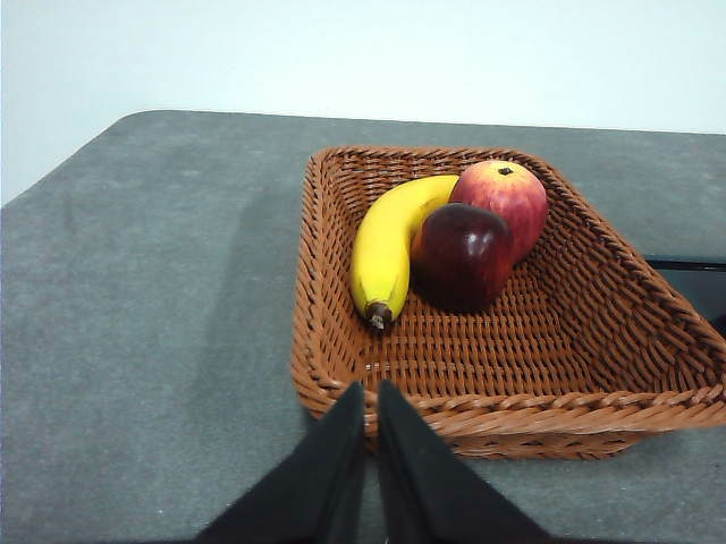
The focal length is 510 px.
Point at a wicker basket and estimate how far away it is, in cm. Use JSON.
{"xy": [591, 359], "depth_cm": 29.2}
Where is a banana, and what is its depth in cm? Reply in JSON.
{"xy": [379, 263], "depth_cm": 30.2}
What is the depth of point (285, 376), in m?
0.286
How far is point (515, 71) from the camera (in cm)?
68.2
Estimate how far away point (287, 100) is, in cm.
69.4
